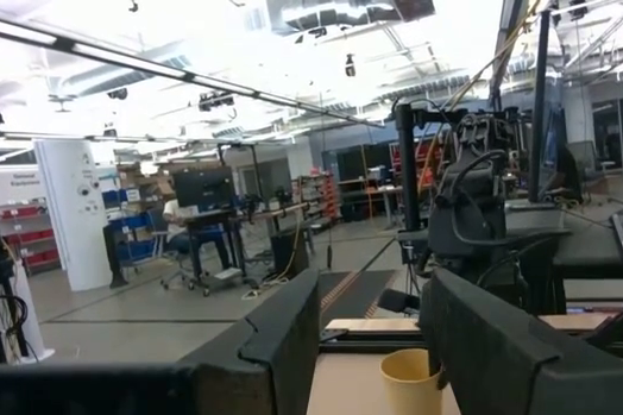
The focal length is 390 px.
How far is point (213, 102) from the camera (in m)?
5.400
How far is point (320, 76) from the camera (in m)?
5.151
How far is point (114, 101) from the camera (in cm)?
518.6
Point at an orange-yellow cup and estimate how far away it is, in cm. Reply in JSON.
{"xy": [415, 397], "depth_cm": 46.1}
